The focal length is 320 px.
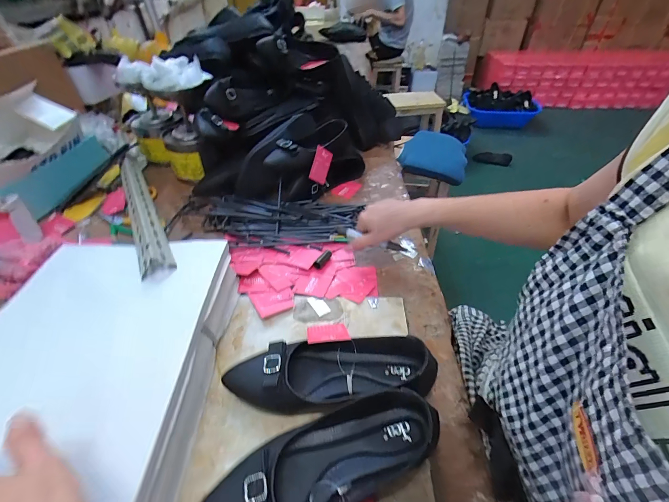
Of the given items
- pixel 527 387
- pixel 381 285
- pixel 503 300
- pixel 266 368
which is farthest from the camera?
pixel 503 300

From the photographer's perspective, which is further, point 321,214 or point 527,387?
point 321,214

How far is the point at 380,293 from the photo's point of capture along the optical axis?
52.3cm

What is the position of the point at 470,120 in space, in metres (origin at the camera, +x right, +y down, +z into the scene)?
(1.072, -1.027, 2.498)

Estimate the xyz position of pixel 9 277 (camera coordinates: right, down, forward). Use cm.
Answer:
(-52.7, 4.2, 51.5)

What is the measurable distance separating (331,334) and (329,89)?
76.6cm

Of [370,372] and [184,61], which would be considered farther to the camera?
[184,61]

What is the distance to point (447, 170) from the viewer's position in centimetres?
133.5

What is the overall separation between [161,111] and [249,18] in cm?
34.9

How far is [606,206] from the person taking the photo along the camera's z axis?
0.23 m

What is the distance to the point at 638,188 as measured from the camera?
0.702ft

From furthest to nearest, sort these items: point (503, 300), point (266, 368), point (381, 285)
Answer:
point (503, 300)
point (381, 285)
point (266, 368)

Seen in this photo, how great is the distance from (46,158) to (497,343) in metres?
0.97

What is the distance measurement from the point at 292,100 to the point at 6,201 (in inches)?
25.01

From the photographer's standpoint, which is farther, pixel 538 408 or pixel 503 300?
pixel 503 300

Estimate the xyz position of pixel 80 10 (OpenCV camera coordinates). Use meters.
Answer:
(-0.884, -0.838, 1.106)

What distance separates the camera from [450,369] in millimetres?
424

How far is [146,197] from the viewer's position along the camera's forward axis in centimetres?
62.3

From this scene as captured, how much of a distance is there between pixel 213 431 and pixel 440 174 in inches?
48.13

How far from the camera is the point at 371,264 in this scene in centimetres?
58.3

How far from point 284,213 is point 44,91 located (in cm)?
72.0

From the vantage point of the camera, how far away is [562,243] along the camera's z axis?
0.869 ft

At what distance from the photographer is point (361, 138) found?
3.210 feet
